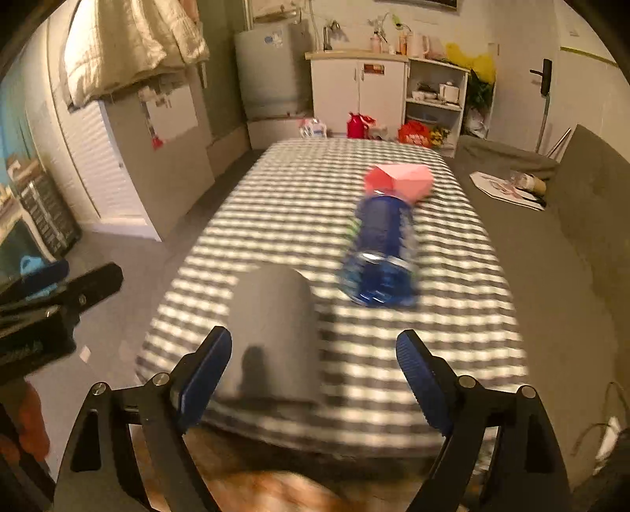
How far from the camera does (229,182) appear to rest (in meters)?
1.49

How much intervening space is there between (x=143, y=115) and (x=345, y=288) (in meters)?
1.25

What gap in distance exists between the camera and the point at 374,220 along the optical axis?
8.21 inches

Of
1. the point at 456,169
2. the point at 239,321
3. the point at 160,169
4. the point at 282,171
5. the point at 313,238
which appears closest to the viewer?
the point at 239,321

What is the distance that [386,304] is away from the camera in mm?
222

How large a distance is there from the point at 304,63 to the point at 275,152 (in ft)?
5.21

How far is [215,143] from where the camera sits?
144.7 cm

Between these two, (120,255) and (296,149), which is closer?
(296,149)

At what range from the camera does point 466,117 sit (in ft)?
4.93

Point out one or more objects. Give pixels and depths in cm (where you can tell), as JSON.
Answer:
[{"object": "pink box", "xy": [398, 181], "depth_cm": 27.3}, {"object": "checked tablecloth", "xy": [315, 205], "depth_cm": 33.9}, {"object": "blue bottle", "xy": [380, 252], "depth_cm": 17.9}, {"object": "grey sofa", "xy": [583, 221]}, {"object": "grey cup", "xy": [272, 331], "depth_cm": 14.1}]

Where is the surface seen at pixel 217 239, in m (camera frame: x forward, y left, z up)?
(0.303, 0.129, 0.033)

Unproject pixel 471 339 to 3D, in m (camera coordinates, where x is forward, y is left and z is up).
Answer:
(0.186, -0.147, -0.071)

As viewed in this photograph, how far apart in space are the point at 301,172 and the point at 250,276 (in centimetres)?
29.5

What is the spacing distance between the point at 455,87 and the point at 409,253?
2.05 m

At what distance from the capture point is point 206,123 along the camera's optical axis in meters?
1.32

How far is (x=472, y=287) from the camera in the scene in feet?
0.73

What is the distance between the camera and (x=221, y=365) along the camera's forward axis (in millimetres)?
93

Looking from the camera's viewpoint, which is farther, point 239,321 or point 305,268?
point 305,268
